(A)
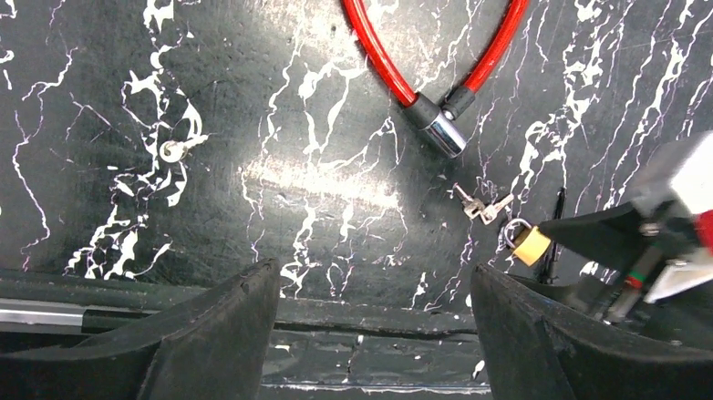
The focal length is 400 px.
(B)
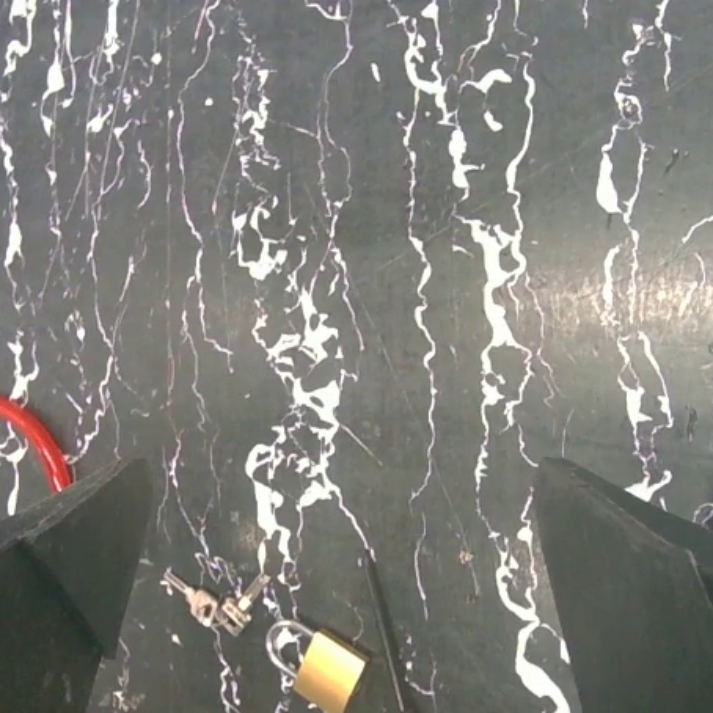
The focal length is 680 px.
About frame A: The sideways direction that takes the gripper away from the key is left.
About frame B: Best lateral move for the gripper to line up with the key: left.
